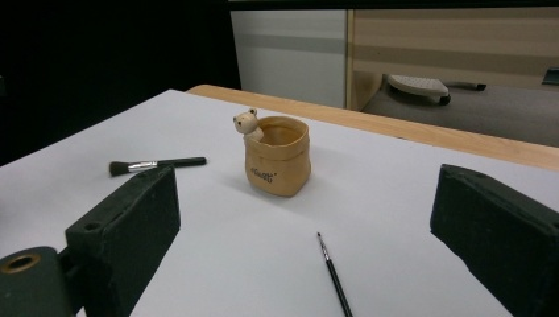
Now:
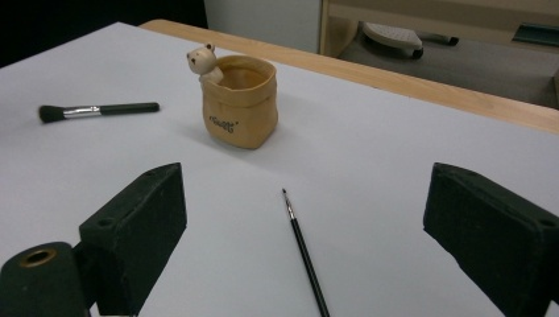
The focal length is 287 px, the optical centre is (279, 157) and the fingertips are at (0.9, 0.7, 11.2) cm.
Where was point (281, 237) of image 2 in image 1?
[316, 277]
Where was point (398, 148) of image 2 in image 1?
[425, 194]
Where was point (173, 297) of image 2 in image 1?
out of view
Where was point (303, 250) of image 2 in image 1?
[338, 289]
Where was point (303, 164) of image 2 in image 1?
[336, 210]
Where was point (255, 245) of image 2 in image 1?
[293, 284]
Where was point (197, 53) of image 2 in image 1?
[242, 117]
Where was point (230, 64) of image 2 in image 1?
[268, 123]
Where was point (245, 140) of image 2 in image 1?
[283, 189]
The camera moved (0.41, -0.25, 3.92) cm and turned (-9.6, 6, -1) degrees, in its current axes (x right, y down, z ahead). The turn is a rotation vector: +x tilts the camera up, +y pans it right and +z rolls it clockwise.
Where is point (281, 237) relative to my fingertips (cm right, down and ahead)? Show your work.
Match in image 1: (316, 277)
Lens distortion: small, but the parallax is too slight for a reliable depth
Depth by eye: about 24.2 cm
Right of the camera = (x - centre x) * depth / focal length = (281 - 279) * 24.2 / 287 = 0.2 cm
Down from the camera = (y - centre y) * depth / focal length = (237 - 157) * 24.2 / 287 = 6.7 cm
From the fingertips = (right, down, depth) - fingertips = (0.2, 6.7, 24.2) - (0.9, 0.7, 11.2) = (-0.7, 6.0, 13.0) cm
Is that point where the fingertips would close? no
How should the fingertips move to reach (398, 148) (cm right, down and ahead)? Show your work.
Match in image 1: (425, 194)
Lens distortion: small
With the camera's turn undone = (425, 194) rotated by (9.6, -6, 1) degrees = (388, 147)
Disparity in x = 388 - 398 = -10 px
Pixels from centre = 388 - 279 = 109 px
Depth = (focal length * move right - pixels from centre * move ahead) / disparity = (287 * 0.41 - 109 * 3.92) / (-10) = (117.67 - 427.28) / (-10) = -309.61 / (-10) = 31.0 cm
Right of the camera: about 13.0 cm
Down from the camera: about -1.0 cm
From the fingertips = (right, down, depth) - fingertips = (13.0, -1.0, 31.0) - (0.9, 0.7, 11.2) = (12.1, -1.7, 19.8) cm
Is that point where the fingertips would close? no
